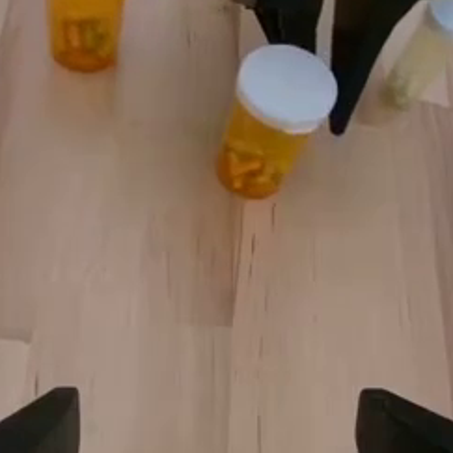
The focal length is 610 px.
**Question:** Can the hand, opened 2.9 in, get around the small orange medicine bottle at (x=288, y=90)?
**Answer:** Yes

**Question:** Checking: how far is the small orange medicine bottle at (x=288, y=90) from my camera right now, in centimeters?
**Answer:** The camera is 27.1 cm from the small orange medicine bottle at (x=288, y=90).

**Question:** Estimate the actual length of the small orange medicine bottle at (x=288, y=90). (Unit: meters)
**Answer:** close to 0.075 m

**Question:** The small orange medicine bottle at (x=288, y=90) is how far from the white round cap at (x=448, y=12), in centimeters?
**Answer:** It's about 11.7 cm.

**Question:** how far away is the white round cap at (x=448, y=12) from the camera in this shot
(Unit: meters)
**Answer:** About 0.313 m.

